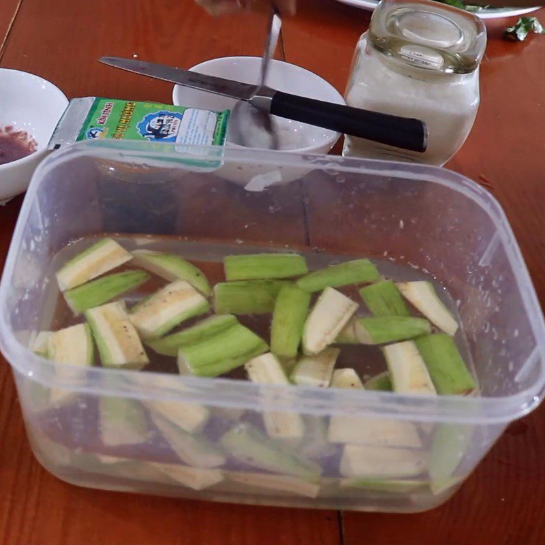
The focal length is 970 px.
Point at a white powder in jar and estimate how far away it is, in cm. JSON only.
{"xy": [412, 101], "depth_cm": 62.9}
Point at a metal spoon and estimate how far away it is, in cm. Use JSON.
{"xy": [251, 116], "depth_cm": 66.0}
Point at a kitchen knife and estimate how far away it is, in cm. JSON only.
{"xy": [293, 105], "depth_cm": 61.2}
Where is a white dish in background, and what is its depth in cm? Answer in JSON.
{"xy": [276, 81], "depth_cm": 71.8}
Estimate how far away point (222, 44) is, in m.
0.785
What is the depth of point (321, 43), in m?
0.802
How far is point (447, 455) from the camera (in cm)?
49.2
